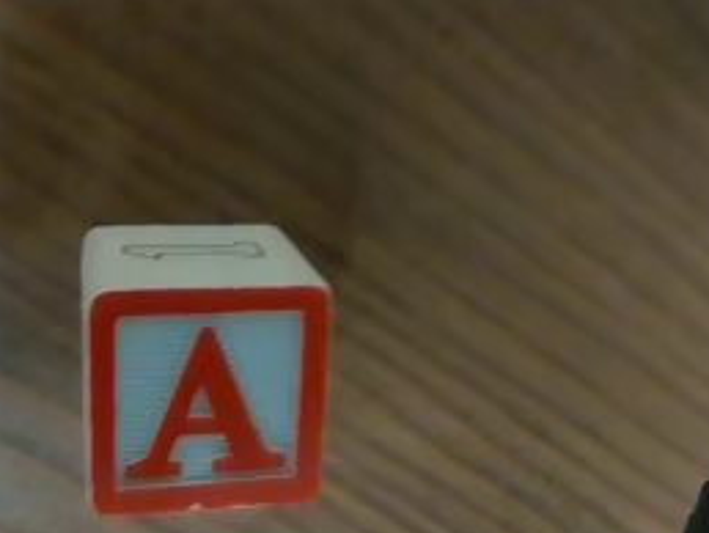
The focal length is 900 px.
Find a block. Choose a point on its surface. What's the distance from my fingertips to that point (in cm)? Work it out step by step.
Where the fingertips would meet: pixel (253, 523), depth ≈ 9.5 cm
Block: pixel (210, 306), depth ≈ 10.6 cm
Forward = object depth - fingertip depth = 10.6 - 9.5 = 1.1 cm
Right of the fingertips ≈ -0.5 cm
Down from the fingertips ≈ -2.2 cm
Distance = √(forward² + right² + down²) = √(1.1² + (-0.5)² + (-2.2)²) = 2.5 cm
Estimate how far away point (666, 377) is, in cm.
16.3
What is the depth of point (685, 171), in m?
0.154
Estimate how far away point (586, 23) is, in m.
0.144
